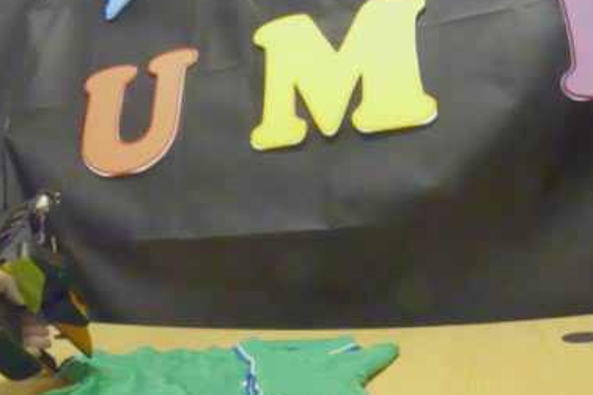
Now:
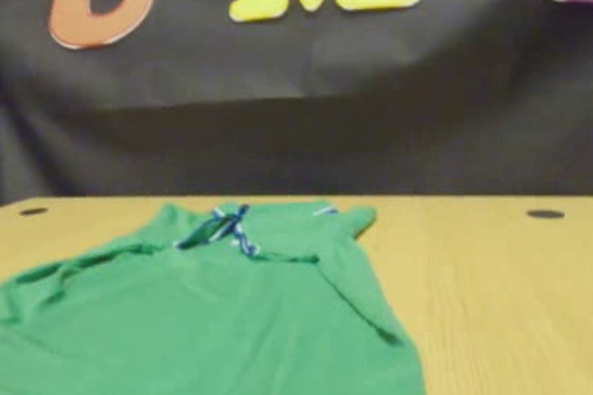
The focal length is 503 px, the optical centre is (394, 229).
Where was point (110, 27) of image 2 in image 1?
[140, 155]
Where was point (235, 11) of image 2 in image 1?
[256, 139]
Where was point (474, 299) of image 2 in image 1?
out of view
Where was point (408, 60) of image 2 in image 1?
[431, 184]
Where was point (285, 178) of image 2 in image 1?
[317, 309]
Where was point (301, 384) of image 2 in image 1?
out of view
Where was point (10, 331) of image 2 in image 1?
out of view
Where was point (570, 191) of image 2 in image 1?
out of view
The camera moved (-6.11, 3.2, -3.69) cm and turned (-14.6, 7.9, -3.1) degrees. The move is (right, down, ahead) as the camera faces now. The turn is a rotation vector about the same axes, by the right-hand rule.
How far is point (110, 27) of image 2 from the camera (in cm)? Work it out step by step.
In image 1: (140, 155)
Lens distortion: too large to triangulate
Estimated depth ≈ 83.4 cm
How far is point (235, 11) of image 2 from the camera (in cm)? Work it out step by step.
In image 1: (256, 139)
Lens distortion: too large to triangulate
Estimated depth ≈ 81.9 cm
